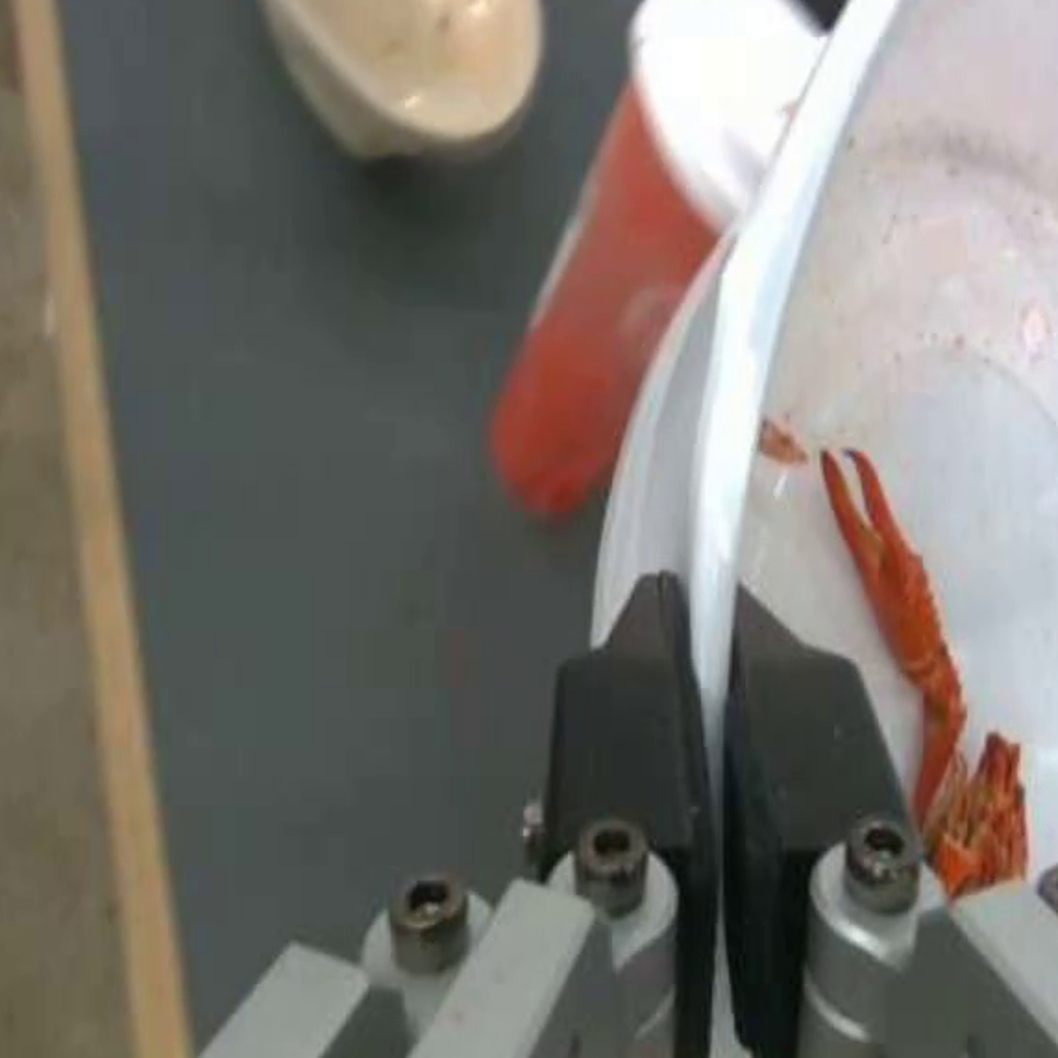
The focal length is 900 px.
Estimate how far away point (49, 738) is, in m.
1.06
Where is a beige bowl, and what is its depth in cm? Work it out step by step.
Pixel: (405, 63)
Opposite edges: (287, 67), (537, 67)
Span in pixels = 537 - 287 = 250 px
Real span ≈ 11.9 cm
Depth = focal length * real span / span in pixels = 900 * 11.9 / 250 = 42.8 cm
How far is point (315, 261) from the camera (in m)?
0.43
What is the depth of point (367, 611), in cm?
39.5
